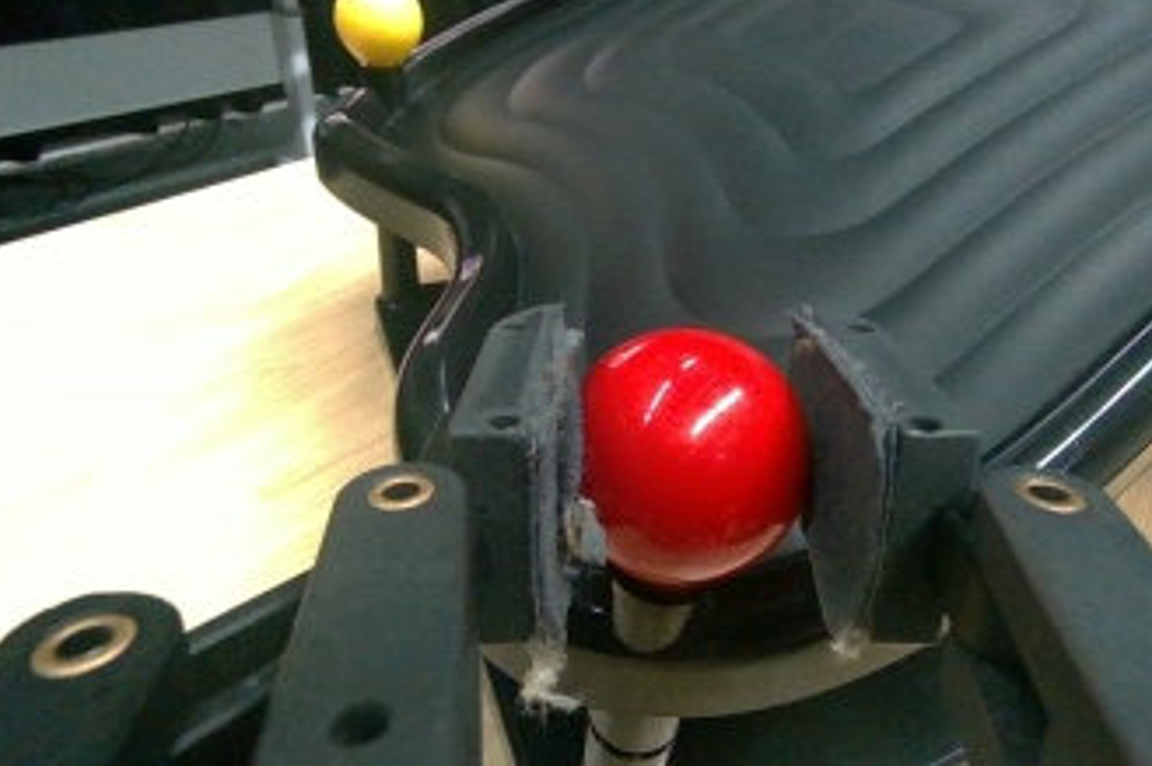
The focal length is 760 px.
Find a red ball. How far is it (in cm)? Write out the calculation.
Pixel: (691, 456)
Endpoints: (695, 330), (695, 582)
Size in the image = 582 - 330 = 252 px
Physical size ≈ 3.2 cm
Distance from the camera = focal length * physical size / size in the image = 760 * 3.2 / 252 = 9.7 cm
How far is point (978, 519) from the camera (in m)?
0.07
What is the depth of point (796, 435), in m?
0.10
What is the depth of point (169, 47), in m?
1.51
